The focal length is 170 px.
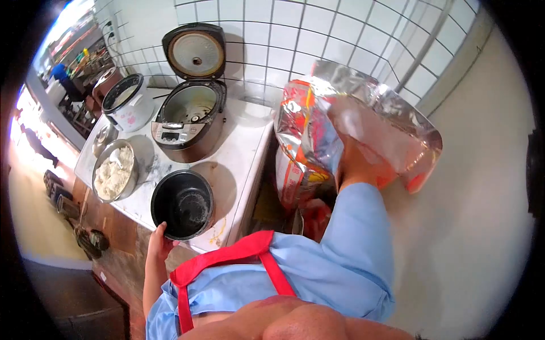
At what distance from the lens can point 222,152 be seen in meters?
0.618

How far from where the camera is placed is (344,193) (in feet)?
0.948

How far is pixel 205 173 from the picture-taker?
0.591 metres

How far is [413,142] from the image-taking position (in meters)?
0.305

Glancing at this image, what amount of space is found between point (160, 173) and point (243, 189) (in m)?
0.330

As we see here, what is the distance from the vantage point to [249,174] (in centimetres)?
61.3

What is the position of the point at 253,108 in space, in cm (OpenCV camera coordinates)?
(-8.7, -27.6, 70.6)

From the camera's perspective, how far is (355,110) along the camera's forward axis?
0.516m

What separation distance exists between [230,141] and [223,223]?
30.8 cm

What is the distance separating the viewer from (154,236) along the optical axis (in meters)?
0.365

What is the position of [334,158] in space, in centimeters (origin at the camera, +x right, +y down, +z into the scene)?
(10.7, -2.6, 29.5)

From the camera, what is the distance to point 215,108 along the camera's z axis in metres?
0.523

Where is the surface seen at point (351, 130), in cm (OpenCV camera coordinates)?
(26.4, -14.6, 54.1)

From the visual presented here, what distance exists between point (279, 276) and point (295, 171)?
542 millimetres

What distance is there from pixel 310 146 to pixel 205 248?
459mm

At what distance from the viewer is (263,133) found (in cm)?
68.2
